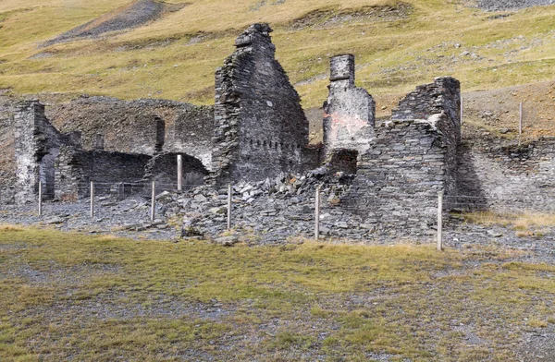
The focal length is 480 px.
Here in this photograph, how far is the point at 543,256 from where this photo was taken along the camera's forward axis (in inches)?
460

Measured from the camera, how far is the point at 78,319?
23.7ft

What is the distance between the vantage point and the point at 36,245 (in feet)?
43.8

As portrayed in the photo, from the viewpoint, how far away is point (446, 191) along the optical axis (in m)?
15.1

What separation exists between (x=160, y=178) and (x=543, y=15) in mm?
59103

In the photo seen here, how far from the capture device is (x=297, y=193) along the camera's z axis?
16875mm

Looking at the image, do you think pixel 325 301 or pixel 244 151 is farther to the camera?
pixel 244 151

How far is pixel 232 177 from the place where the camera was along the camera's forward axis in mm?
19375

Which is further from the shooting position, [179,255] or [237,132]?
[237,132]

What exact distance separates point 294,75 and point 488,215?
46.4m

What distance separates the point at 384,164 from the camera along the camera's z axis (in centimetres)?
1566

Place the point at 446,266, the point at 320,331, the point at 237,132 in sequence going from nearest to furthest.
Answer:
the point at 320,331
the point at 446,266
the point at 237,132

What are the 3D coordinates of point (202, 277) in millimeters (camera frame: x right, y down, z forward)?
(-1579, 2025, 10008)

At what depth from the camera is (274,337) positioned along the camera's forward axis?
6621 mm

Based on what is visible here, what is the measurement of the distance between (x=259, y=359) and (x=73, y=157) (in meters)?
22.5

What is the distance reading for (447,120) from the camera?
16.9 metres

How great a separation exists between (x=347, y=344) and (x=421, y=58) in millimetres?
53135

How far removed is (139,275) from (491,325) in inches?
267

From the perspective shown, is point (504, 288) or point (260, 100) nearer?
point (504, 288)

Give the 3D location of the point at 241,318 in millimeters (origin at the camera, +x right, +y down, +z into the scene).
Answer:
(-550, 2120, 7371)

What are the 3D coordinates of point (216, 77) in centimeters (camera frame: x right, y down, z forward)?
(-254, -436, 2003)

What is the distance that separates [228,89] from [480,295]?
45.1 ft

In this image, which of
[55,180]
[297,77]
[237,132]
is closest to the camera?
[237,132]
